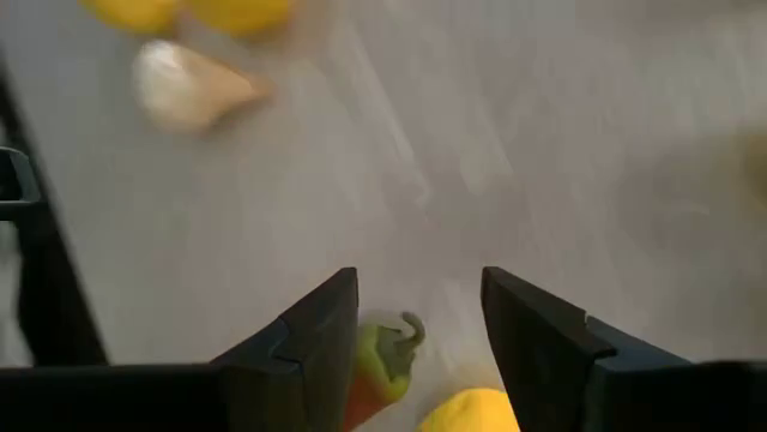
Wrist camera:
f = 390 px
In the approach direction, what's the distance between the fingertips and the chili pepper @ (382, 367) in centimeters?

6 cm.

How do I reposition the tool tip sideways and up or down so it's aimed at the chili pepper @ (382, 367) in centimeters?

1 cm left, 8 cm down.

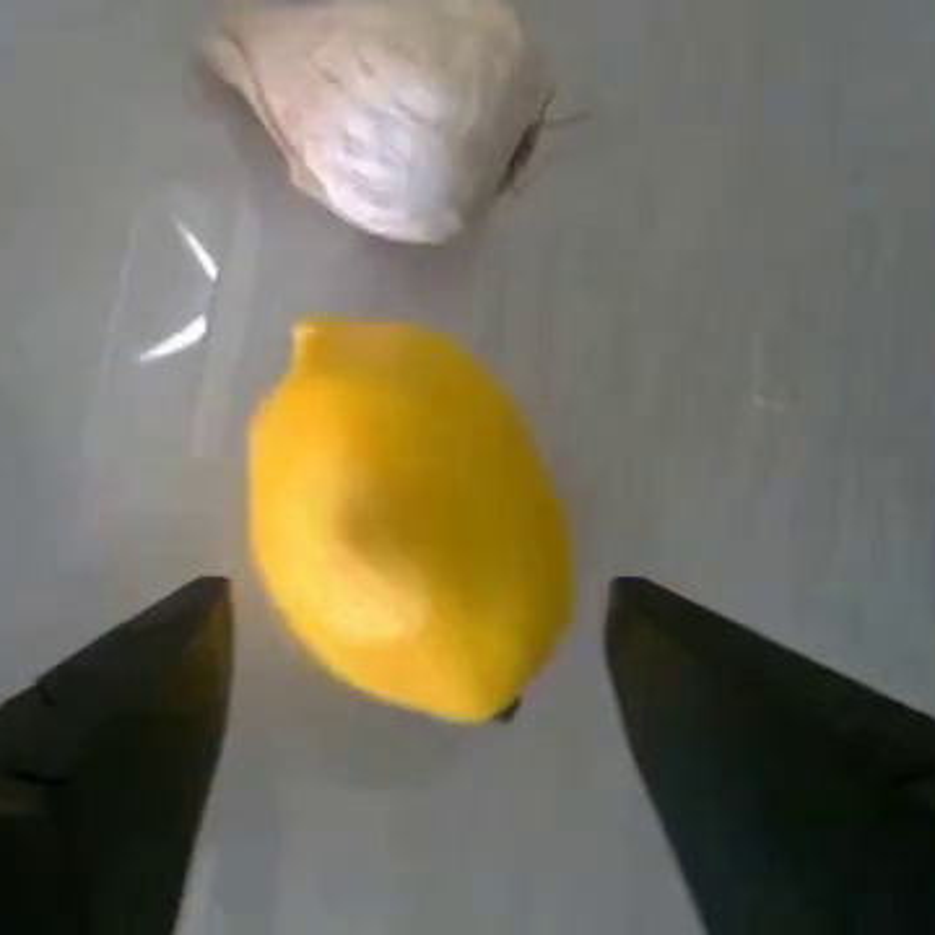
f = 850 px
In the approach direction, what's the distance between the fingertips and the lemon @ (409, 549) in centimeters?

1 cm.

